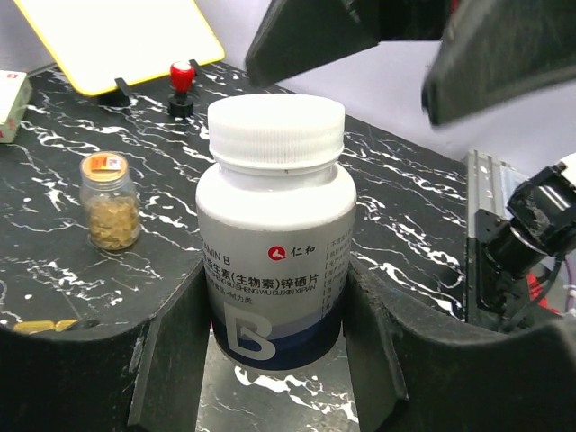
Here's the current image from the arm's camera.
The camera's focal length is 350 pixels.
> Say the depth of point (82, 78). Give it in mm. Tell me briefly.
Approximately 494 millimetres.
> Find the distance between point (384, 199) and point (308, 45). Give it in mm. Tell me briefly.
approx 407 millimetres
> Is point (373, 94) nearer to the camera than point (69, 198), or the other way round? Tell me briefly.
That would be point (69, 198).
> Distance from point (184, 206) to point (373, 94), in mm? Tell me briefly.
Somewhere around 461 millimetres.
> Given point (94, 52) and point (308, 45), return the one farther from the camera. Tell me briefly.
Point (94, 52) lies farther out.
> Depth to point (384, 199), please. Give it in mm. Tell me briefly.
Depth: 533 millimetres.
